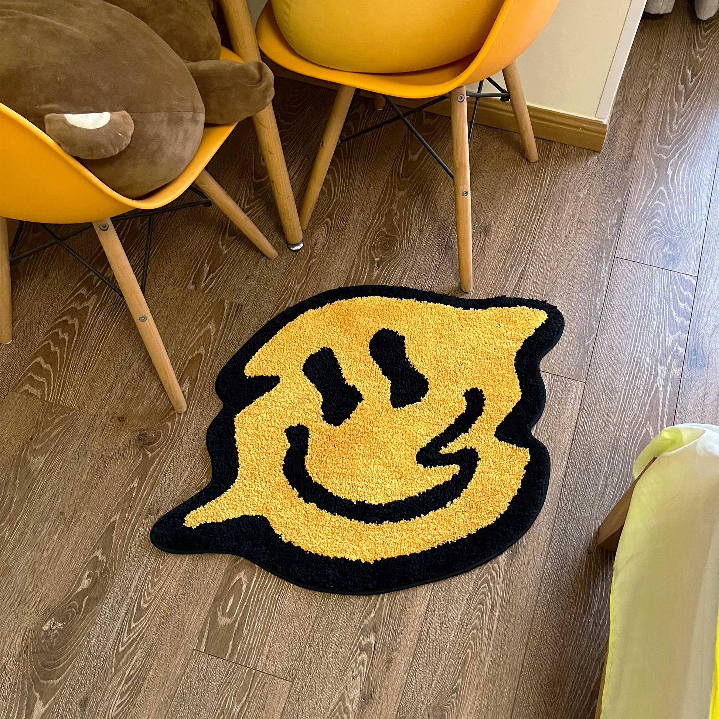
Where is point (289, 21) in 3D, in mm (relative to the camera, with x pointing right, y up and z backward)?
(-122, 586, -1288)

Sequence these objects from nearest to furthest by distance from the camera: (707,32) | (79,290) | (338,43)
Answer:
(338,43), (79,290), (707,32)

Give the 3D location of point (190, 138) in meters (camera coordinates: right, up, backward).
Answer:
(-0.27, 0.36, -1.20)

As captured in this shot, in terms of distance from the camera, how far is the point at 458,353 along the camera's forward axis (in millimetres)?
1526

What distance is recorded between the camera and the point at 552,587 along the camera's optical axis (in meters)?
1.28

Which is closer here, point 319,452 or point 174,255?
point 319,452

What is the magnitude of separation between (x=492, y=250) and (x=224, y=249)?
0.61 metres

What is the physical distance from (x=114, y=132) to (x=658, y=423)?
1111 mm

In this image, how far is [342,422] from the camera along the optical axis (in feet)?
4.76

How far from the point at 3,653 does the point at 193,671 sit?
32 cm

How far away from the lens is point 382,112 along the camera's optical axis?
1.93m

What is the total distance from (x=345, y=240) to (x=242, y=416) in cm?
50

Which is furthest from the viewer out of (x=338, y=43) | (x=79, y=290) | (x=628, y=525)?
(x=79, y=290)

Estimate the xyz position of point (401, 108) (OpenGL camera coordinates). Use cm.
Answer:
(11, 66, -194)

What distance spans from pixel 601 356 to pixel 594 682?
640 mm

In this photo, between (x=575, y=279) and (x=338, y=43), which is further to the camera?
(x=575, y=279)

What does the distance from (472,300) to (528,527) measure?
507mm

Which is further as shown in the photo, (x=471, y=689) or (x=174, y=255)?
(x=174, y=255)

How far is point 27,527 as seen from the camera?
1.35 metres

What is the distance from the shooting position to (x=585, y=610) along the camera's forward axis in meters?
1.26

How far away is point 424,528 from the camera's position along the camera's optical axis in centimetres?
133

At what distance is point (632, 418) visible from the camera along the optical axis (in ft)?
4.80

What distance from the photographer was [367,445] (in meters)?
1.42
